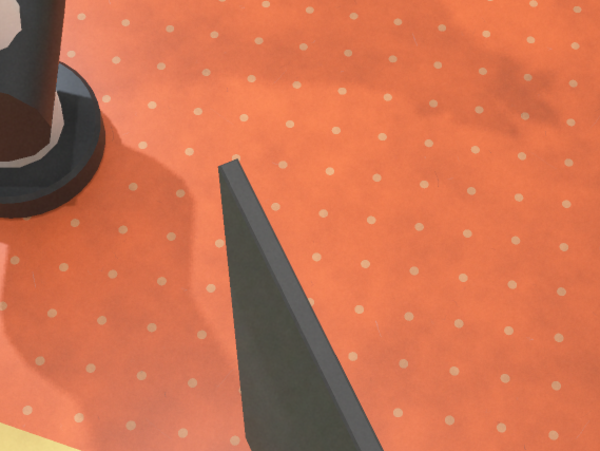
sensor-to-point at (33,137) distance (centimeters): 84.4
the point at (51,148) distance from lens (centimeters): 93.1
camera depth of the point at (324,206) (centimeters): 95.2
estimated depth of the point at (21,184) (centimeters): 91.7
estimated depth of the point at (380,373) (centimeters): 89.0
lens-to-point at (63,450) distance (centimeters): 85.9
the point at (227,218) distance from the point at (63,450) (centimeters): 47.0
